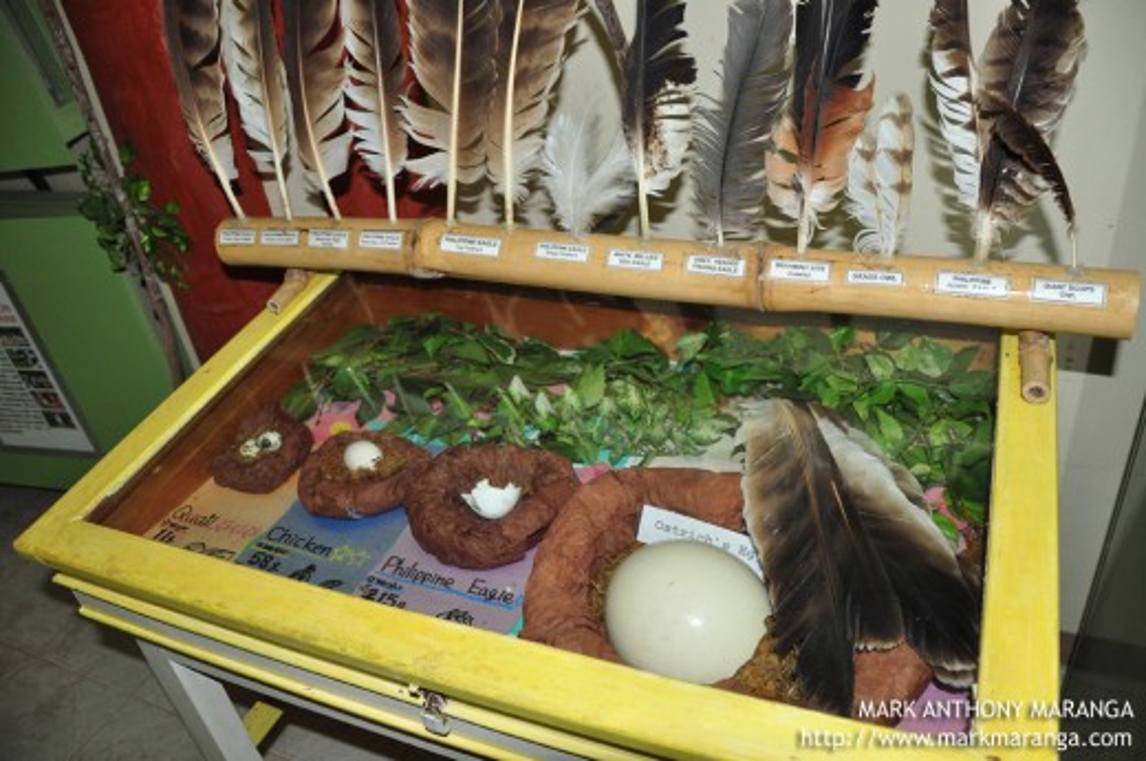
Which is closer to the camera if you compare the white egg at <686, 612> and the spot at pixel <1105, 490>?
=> the white egg at <686, 612>
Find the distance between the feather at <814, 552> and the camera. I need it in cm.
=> 113.2cm
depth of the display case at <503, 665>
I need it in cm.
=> 108.8cm
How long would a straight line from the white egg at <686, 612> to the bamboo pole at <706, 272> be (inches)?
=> 14.3in
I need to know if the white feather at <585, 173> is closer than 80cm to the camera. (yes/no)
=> no
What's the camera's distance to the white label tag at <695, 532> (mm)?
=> 1266mm
